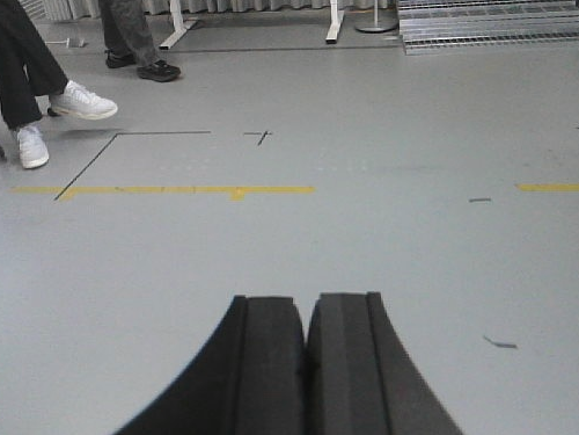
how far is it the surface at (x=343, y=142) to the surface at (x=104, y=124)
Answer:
It's about 1.09 meters.
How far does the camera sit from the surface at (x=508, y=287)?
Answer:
Maybe 1.43 meters.
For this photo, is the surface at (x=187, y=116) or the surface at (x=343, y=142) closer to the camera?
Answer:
That would be the surface at (x=343, y=142).
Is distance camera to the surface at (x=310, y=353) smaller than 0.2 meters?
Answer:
yes
